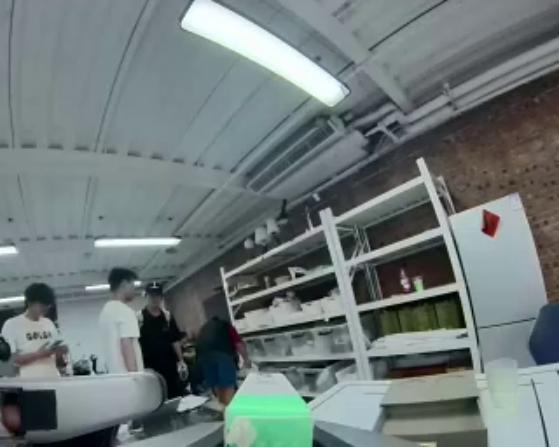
From the viewpoint of this photo, the spot at (234, 123) is 8.0 feet away.
Comparing how far the open box at (437, 411) and the spot at (486, 114) are from the camera, the nearer is the open box at (437, 411).
From the viewpoint of this photo, the spot at (341, 84) is 5.9 feet away.
The direct distance between the open box at (437, 411) and the spot at (341, 84) works out to 6.4 feet.
